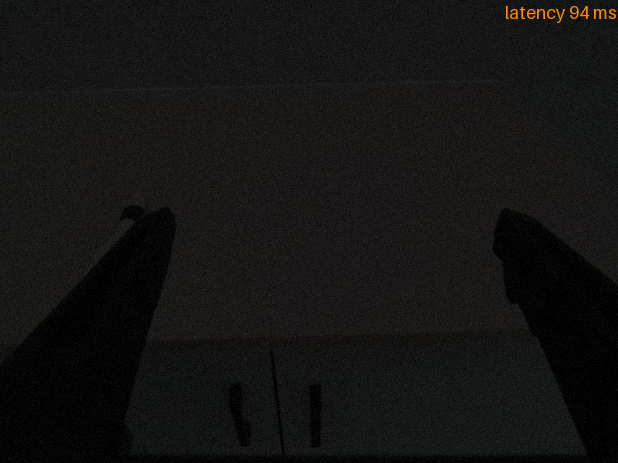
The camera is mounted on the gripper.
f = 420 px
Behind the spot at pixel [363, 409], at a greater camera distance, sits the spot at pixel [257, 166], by 4.0 inches.
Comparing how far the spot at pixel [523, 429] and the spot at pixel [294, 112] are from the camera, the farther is the spot at pixel [294, 112].
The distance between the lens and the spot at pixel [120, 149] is 23.1 inches.
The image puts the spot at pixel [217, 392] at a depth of 17.3 inches.
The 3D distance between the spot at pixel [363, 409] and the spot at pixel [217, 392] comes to 6.2 inches.
